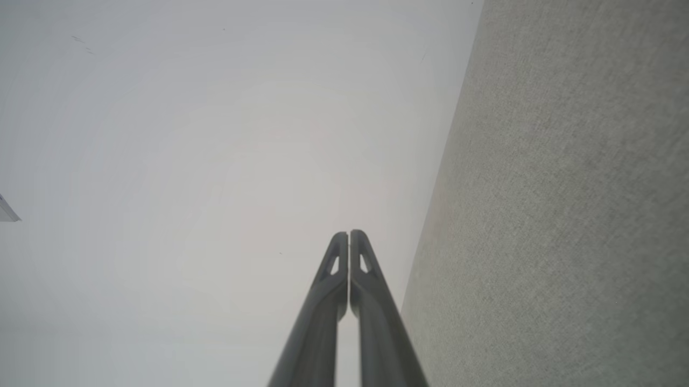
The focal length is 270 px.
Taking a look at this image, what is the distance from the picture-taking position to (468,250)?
11.57 inches

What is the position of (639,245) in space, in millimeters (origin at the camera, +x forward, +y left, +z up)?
(117, -137, -23)

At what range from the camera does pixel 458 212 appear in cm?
32.7

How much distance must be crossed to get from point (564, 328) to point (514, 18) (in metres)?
0.25

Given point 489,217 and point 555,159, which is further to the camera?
point 489,217

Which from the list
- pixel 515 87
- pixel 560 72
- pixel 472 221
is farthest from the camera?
pixel 472 221

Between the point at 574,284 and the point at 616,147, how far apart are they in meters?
0.08

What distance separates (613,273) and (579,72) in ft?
0.38

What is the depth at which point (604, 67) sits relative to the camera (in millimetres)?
134

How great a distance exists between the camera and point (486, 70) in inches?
10.70

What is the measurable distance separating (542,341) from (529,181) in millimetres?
111

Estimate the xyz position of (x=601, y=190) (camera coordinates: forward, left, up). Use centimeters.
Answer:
(13.6, -13.6, 0.3)

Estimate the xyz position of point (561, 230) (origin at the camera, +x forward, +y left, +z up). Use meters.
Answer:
(0.162, -0.135, -0.022)

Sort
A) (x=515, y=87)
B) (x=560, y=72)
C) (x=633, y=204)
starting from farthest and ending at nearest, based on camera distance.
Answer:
(x=515, y=87) → (x=560, y=72) → (x=633, y=204)

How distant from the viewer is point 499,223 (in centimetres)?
23.2

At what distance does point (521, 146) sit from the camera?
0.20 metres

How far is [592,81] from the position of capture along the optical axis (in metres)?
0.14

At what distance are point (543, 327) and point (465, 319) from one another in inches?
5.03

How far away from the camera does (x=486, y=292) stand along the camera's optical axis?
249mm

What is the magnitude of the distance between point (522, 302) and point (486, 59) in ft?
0.78

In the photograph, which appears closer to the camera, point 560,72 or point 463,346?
point 560,72

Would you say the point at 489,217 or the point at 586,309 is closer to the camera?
the point at 586,309

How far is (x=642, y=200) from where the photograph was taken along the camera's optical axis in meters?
0.12
